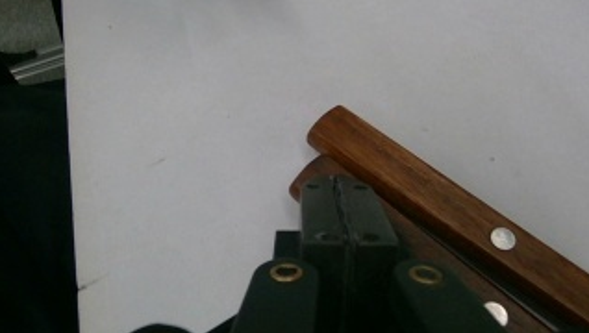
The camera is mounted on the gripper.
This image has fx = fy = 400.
[request] how about pixel [545, 47], is it farther than 34 cm from the camera
1) Yes
2) No
[reply] 2)
[request] Compare the depth of pixel [484, 21] and pixel [462, 206]. Which is farther?
1) pixel [462, 206]
2) pixel [484, 21]
[reply] 2)
[request] How much farther from the camera is pixel [6, 10] than pixel [136, 274]?
1) 164 cm
2) 66 cm
3) 42 cm
4) 104 cm
[reply] 4)
